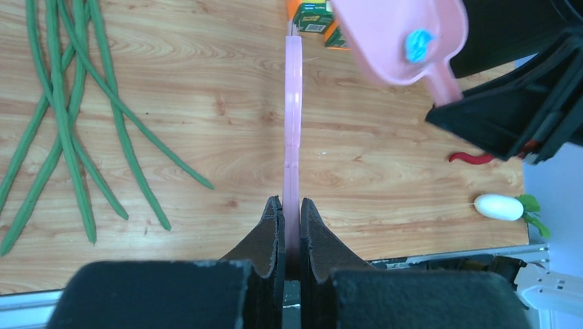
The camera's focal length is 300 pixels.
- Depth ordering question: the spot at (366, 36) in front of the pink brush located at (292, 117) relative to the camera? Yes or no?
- no
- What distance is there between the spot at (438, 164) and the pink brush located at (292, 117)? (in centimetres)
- It comes to 60.7 cm.
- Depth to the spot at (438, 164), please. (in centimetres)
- About 67.9 cm.
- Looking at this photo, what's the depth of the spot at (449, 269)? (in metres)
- It's 0.656 m away.
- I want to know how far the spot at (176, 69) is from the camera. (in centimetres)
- Estimated at 49.5 cm.
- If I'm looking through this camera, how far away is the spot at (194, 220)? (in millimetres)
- 483 mm from the camera.
